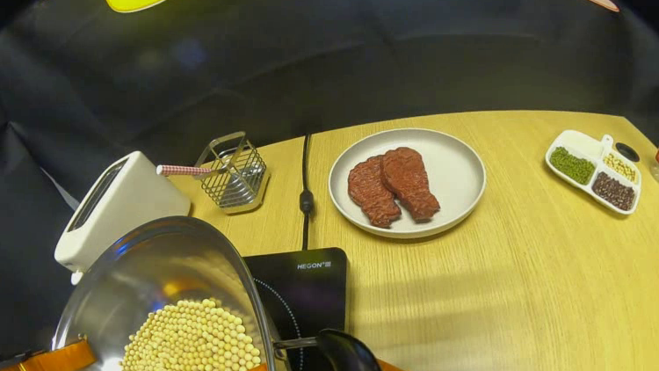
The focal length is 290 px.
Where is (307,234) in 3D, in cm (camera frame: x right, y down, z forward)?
(-2.6, 6.7, 33.7)

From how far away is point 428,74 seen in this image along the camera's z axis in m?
0.463

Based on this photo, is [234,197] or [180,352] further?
[234,197]

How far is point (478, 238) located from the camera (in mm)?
280

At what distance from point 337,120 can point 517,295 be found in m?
0.456

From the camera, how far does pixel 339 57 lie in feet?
1.498

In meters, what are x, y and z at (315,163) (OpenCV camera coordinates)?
(-0.024, -0.044, 0.483)

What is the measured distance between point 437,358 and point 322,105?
493 mm

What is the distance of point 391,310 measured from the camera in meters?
0.246

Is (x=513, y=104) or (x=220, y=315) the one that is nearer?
(x=220, y=315)

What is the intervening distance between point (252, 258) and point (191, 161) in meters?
0.447

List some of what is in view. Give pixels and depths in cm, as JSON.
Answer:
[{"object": "cooktop", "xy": [311, 283], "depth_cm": 23.7}, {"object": "pot", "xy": [155, 283], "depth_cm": 19.8}, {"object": "wooden table", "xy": [552, 300], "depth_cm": 19.4}]

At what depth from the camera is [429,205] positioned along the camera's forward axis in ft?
1.035

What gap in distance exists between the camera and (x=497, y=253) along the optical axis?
25.8cm

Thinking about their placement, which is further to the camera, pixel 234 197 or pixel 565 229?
pixel 234 197

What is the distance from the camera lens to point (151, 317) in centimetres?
18.9

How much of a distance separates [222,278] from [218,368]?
7.4 cm

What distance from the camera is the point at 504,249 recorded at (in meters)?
0.259
